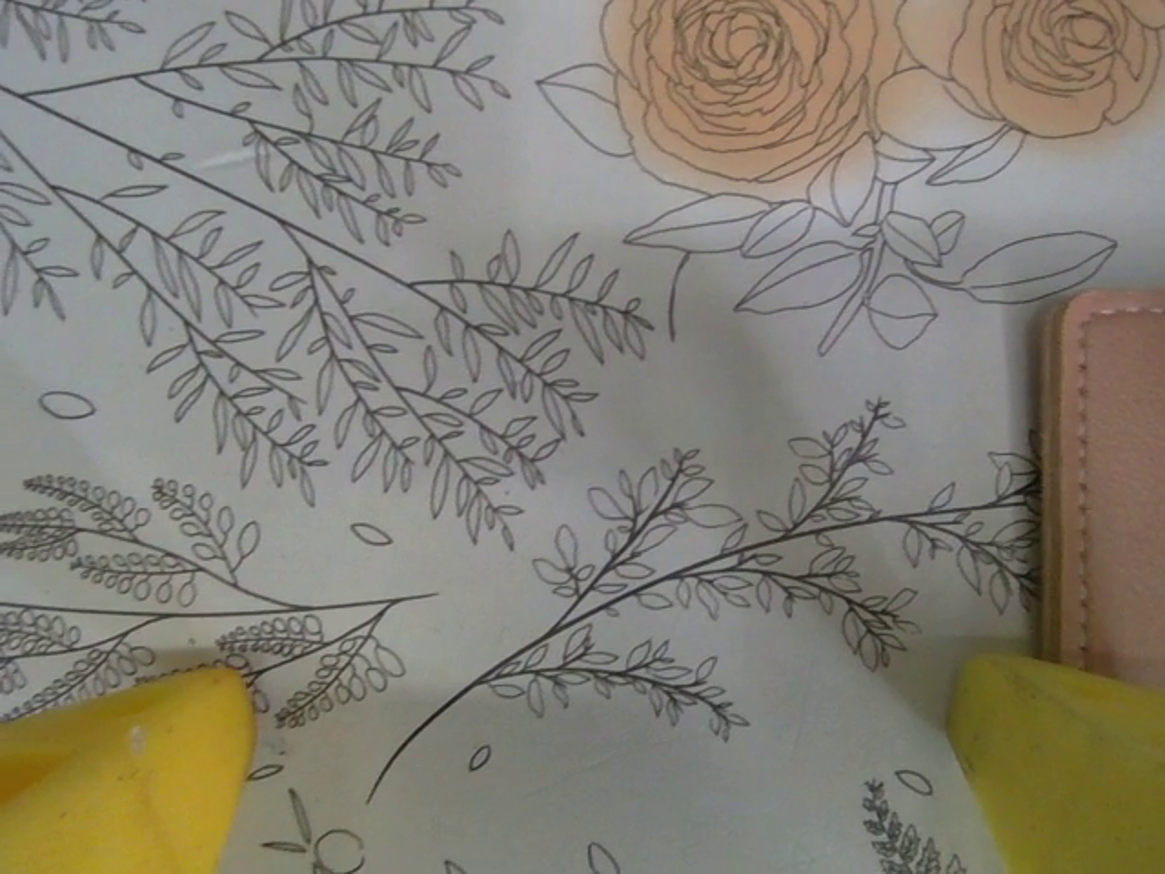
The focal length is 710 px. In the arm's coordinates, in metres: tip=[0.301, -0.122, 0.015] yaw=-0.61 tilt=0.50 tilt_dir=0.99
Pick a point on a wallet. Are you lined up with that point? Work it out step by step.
Wallet: at (1102, 405)
Spot straight below the gripper: (602, 693)
Gap right in the image ≈ 0.066 m
Gap up in the image ≈ 0.038 m
Image right, in the arm's axes = (cos(yaw), sin(yaw)) = (cos(-0.61), sin(-0.61)) = (0.820, -0.573)
Image up, in the arm's axes = (-sin(yaw), cos(yaw)) = (0.573, 0.820)
Move = gap right × image right + gap up × image up = 0.066 × (0.820, -0.573) + 0.038 × (0.573, 0.820) = (0.076, -0.007) m
Goal = tip + move = (0.301, -0.122) + (0.076, -0.007) = (0.377, -0.129) m
Length of the move = √(0.076² + (-0.007)²) = 0.076 m
Lined up (within 0.02 m)? 0.076 ≥ 0.02, so no
